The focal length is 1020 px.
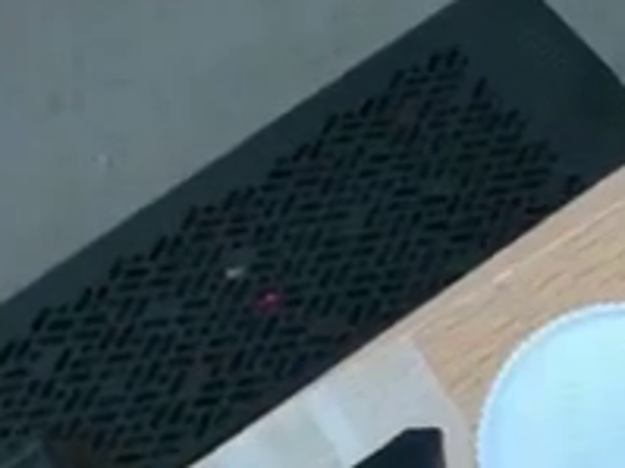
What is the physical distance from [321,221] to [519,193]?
124mm

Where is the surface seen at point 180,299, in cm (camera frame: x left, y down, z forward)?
(7.6, 4.1, 64.9)

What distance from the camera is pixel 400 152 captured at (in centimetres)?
65.5

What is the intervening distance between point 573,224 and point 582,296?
12 mm

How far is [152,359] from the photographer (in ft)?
2.093

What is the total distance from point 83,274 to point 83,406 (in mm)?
84

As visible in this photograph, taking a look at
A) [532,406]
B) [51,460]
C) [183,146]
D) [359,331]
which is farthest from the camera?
[183,146]

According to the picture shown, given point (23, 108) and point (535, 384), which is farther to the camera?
point (23, 108)

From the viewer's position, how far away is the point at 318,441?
5.83 inches

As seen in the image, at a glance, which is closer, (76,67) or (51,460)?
(51,460)

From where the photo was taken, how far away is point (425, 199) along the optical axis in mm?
636

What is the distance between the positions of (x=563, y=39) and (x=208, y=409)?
0.324m

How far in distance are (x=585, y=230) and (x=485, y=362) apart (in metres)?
0.026

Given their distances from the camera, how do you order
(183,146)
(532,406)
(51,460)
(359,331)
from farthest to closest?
(183,146) > (359,331) > (51,460) > (532,406)

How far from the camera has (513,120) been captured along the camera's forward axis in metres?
0.644

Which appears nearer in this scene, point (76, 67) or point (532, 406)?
point (532, 406)

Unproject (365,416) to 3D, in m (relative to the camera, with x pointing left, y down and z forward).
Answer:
(-0.008, 0.026, 0.148)

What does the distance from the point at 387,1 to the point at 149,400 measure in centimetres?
87.9

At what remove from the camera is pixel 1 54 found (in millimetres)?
1500

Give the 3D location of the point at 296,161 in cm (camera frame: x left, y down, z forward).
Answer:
(0.7, -4.5, 66.9)

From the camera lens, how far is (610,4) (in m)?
1.294

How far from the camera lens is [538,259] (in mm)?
151

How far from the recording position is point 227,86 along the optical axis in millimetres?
1387
